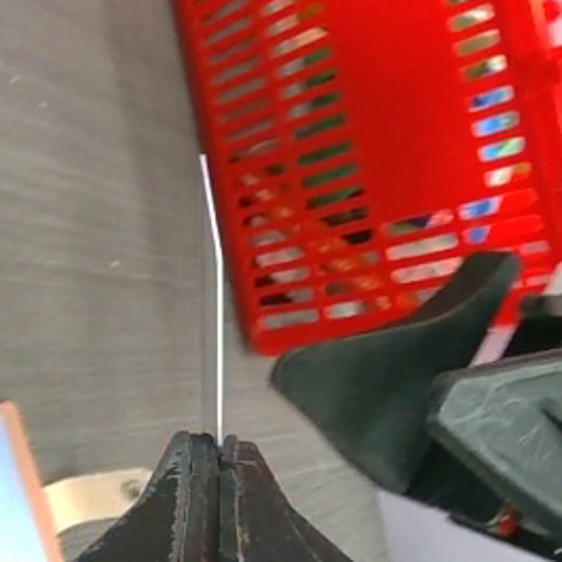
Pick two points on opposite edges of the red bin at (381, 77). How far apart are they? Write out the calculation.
Actual span ≈ 24.0 cm
Opposite edges: (197, 105), (551, 34)
Span in pixels = sqrt((551 - 197)^2 + (105 - 34)^2) = 361 px
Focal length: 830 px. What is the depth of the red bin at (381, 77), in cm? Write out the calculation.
Depth = focal length * actual span / span in pixels = 830 * 24.0 / 361 = 55.2 cm
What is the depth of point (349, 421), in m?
0.270
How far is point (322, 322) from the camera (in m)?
0.548
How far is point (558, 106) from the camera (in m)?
0.455
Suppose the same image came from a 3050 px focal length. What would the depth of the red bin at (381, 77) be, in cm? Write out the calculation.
Depth = focal length * actual span / span in pixels = 3050 * 24.0 / 361 = 202.8 cm
